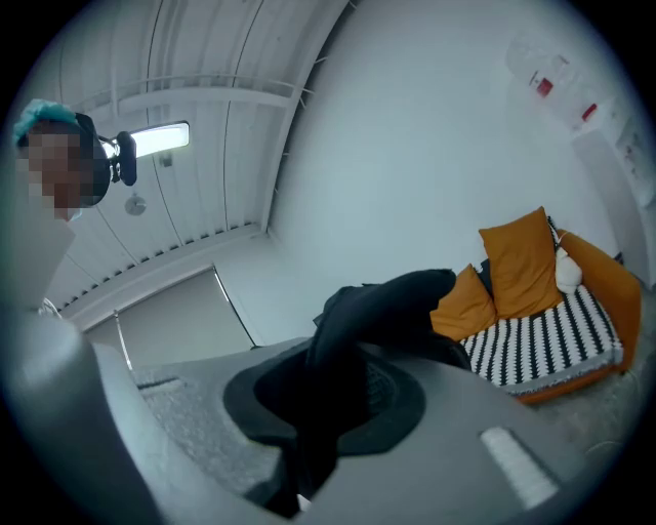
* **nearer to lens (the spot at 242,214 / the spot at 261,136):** The spot at 261,136
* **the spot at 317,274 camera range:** 2.07 meters
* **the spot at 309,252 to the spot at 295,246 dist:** 0.30 meters
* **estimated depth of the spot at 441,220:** 0.88 meters
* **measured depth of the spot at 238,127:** 1.16 meters
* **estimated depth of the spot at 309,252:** 2.04 meters
